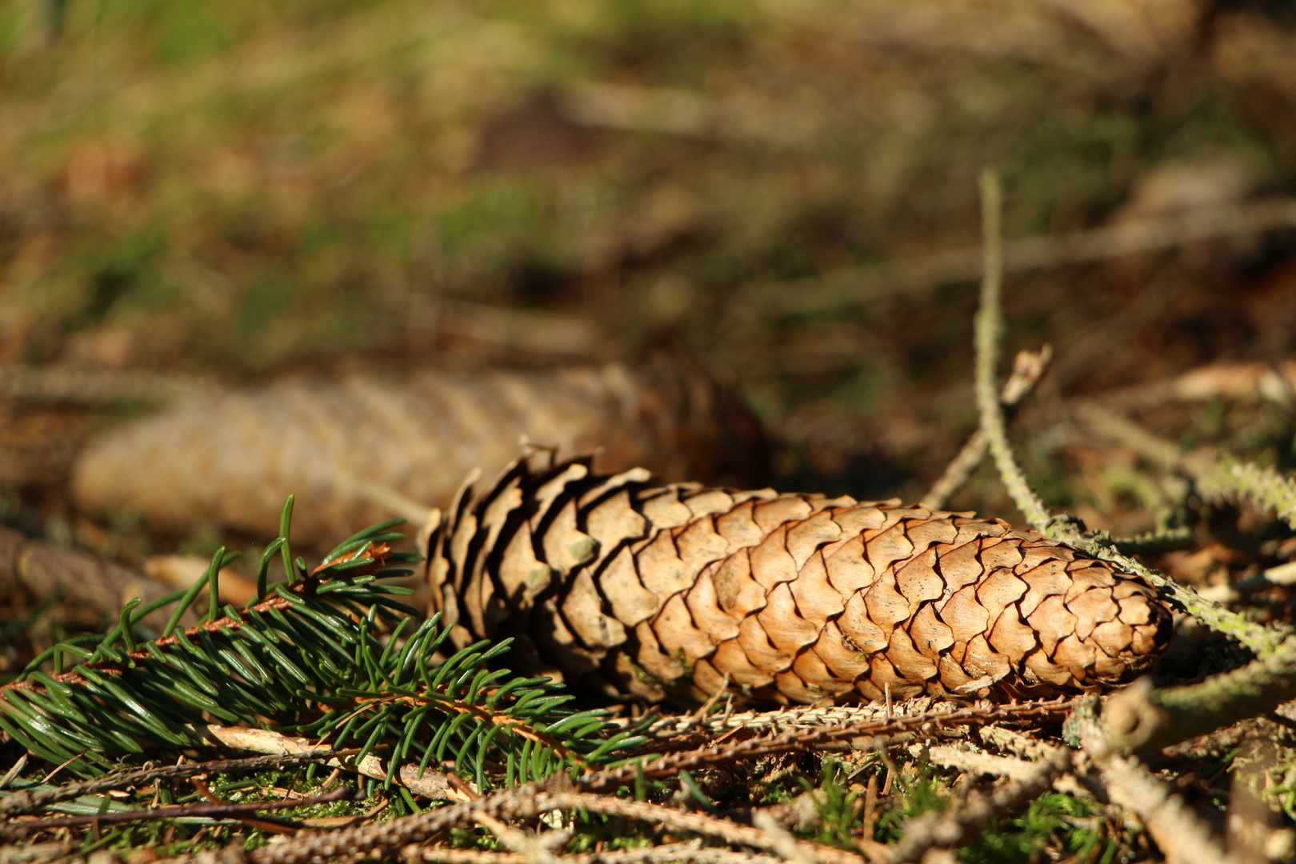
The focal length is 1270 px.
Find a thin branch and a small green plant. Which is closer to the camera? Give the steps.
Thin branch: at (1019, 482), depth ≈ 20.4 cm
Small green plant: at (835, 806), depth ≈ 17.5 cm
Compare the depths: 17.5 < 20.4
Closer to the camera: small green plant
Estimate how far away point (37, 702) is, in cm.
19.2
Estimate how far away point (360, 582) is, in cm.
19.7
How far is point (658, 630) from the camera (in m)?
0.208
